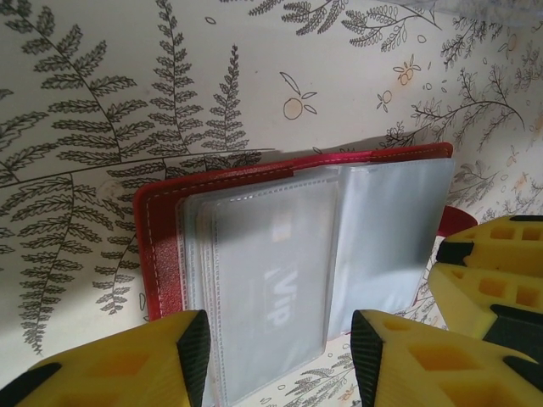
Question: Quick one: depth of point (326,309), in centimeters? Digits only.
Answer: 15.5

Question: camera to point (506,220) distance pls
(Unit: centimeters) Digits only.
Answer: 16.9

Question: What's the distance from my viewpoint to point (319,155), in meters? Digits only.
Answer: 0.135

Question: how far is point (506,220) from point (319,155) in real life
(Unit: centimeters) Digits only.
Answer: 11.1

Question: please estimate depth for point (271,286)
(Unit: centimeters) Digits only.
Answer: 12.8

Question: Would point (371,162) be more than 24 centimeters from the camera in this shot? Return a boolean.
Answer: False

